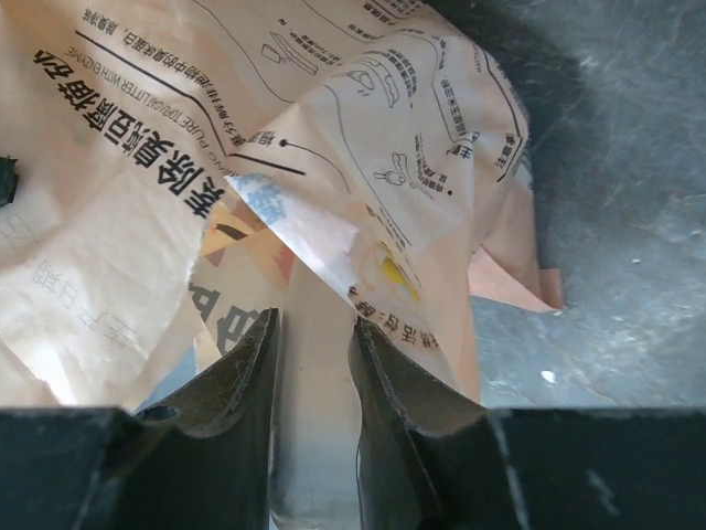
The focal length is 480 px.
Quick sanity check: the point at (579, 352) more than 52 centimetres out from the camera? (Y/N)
N

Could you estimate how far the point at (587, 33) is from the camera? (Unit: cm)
I'd estimate 21.5 centimetres.

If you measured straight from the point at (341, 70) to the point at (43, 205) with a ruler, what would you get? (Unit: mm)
Around 105 millimetres.

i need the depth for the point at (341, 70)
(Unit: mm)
Looks like 158 millimetres.

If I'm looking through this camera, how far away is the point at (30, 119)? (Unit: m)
Estimated at 0.150 metres.

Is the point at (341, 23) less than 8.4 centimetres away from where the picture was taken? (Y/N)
N

